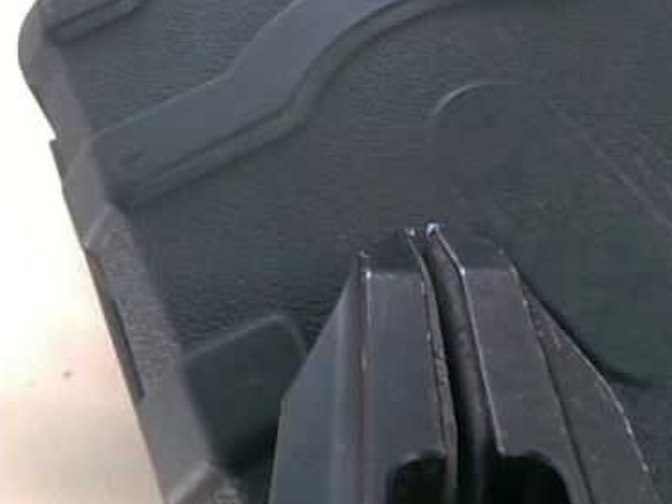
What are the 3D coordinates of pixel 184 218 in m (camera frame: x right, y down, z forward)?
(-0.025, -0.006, 0.120)

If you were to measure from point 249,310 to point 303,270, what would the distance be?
10 mm

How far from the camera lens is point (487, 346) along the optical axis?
69 millimetres

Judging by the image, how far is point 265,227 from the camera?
0.383 feet

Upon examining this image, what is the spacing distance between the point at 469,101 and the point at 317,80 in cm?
2.8

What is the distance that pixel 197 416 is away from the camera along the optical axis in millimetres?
103

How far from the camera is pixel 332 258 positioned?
0.366ft

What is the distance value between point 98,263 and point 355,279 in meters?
0.062

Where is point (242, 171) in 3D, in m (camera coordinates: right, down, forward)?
(-0.016, -0.014, 0.123)

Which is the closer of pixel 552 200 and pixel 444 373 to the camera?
pixel 444 373

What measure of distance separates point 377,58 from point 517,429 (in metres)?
0.088

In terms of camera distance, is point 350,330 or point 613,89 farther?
point 613,89

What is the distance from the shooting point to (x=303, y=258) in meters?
0.113

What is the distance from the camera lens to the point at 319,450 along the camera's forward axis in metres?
0.062

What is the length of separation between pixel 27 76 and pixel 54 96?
1.3 cm

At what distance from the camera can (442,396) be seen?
6.5cm

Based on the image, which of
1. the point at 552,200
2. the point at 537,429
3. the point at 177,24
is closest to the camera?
the point at 537,429

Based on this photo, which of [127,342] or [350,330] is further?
[127,342]

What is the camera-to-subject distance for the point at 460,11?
13.6cm

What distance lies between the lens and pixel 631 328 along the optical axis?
0.319ft

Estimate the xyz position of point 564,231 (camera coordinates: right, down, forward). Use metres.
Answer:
(0.035, -0.003, 0.107)

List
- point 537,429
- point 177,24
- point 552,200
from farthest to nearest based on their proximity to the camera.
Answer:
1. point 177,24
2. point 552,200
3. point 537,429
